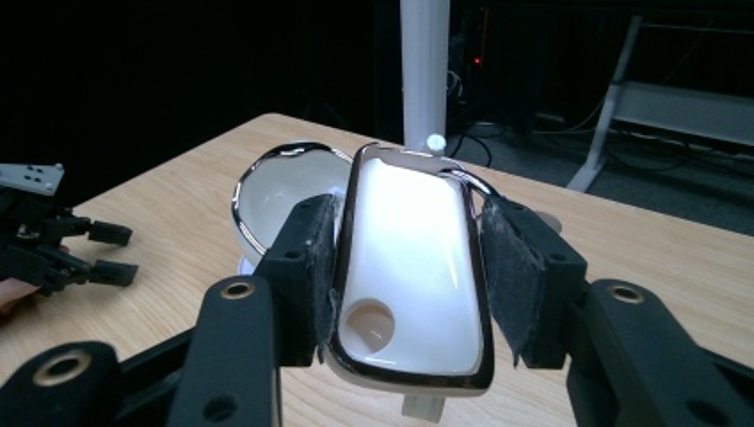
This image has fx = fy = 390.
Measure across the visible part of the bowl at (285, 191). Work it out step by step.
Actual size: about 11.3 cm
Edge pixels: (236, 227), (338, 150)
Size in pixels = sqrt((338 - 236)^2 + (227 - 150)^2) = 128 px
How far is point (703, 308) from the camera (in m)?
0.326
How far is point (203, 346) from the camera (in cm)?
5.5
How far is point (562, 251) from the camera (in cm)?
7.3
